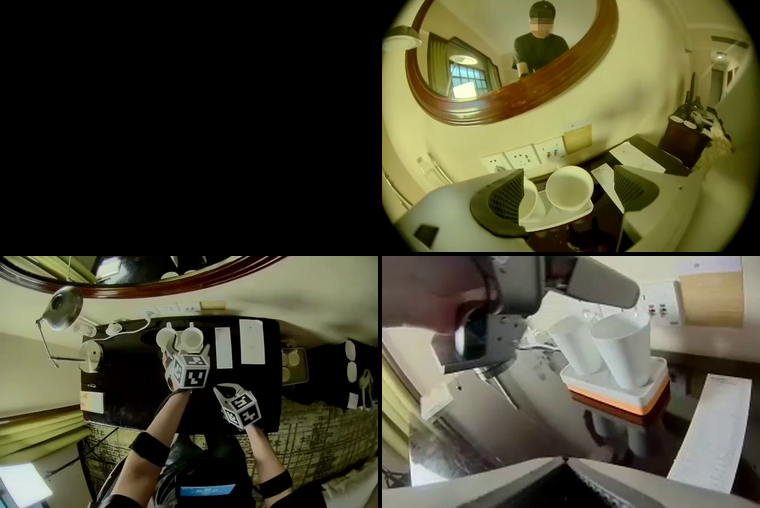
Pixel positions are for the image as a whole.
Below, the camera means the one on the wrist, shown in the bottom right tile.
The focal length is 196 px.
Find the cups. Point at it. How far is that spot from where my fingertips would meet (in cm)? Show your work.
Where the fingertips would meet: pixel (556, 448), depth ≈ 10.7 cm
Cups: pixel (622, 343), depth ≈ 23.4 cm
Ahead = object depth - fingertip depth = 23.4 - 10.7 = 12.7 cm
Right of the fingertips ≈ 7.1 cm
Down from the fingertips ≈ -6.9 cm
Straight-line distance = √(ahead² + right² + down²) = √(12.7² + 7.1² + (-6.9)²) = 16.1 cm
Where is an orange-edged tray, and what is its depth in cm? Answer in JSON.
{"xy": [619, 393], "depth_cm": 28.6}
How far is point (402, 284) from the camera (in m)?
0.090
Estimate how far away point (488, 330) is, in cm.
13.0
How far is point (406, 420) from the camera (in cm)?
106.2
